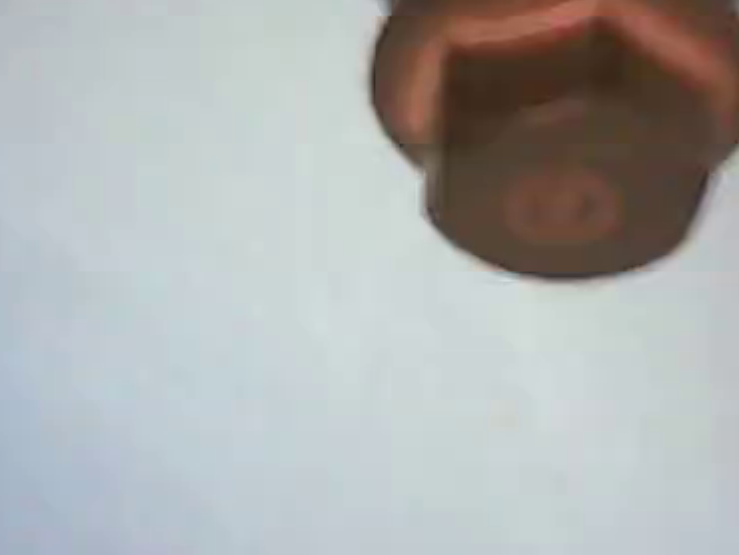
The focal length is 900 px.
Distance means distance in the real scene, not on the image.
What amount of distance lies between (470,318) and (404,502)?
67 millimetres

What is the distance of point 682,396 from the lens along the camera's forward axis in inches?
9.97

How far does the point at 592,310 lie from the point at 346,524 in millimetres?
105

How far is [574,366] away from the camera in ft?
0.835

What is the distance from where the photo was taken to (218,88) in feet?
0.772

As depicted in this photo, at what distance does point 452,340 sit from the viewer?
25.6 cm

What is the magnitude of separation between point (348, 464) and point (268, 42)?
130 millimetres

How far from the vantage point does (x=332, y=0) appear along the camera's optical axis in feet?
0.725

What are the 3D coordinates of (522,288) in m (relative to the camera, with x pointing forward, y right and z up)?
(0.247, 0.041, -0.003)

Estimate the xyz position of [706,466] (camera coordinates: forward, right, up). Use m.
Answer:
(0.261, 0.093, -0.052)

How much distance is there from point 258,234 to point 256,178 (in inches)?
0.66

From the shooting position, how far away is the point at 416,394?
0.871 feet

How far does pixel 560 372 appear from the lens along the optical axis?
256mm

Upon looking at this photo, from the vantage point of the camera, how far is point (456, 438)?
0.270 metres

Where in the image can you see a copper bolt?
[562,128]
